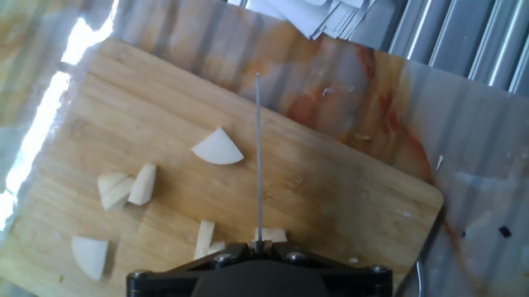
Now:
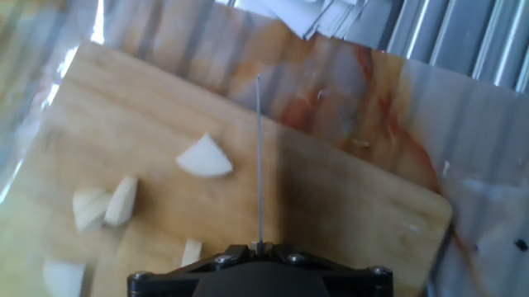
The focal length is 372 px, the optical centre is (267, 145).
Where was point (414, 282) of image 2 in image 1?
[405, 263]
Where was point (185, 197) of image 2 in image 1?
[200, 184]
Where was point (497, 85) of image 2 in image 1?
[491, 86]
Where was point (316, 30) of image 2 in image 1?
[323, 32]
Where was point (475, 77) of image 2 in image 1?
[471, 78]
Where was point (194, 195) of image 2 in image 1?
[208, 181]
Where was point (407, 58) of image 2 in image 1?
[408, 59]
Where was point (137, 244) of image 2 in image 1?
[156, 225]
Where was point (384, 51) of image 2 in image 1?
[386, 52]
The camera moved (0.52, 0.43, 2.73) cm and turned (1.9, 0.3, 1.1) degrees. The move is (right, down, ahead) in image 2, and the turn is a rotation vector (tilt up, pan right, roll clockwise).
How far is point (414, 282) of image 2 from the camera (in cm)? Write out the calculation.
Match in image 1: (405, 263)
Lens distortion: small
With the camera's turn undone = (405, 263) rotated by (-1.9, -0.3, -1.1) degrees = (407, 274)
Parallax in y = 274 − 282 = -8 px, too small to triangulate
Depth ≈ 29.3 cm
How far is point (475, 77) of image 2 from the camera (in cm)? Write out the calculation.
Match in image 1: (471, 78)
Lens distortion: small
With the camera's turn undone = (471, 78) rotated by (-1.9, -0.3, -1.1) degrees = (466, 87)
Parallax in y = 87 − 77 = 10 px
Pixels from centre = 87 − 145 = -58 px
Depth = (focal length × move down − pixels from centre × move ahead) ÷ parallax = (372 × 0.43 − (-58) × 2.73) ÷ 10 = (159.96 − (-158.34)) ÷ 10 = 318.3 ÷ 10 = 31.8 cm
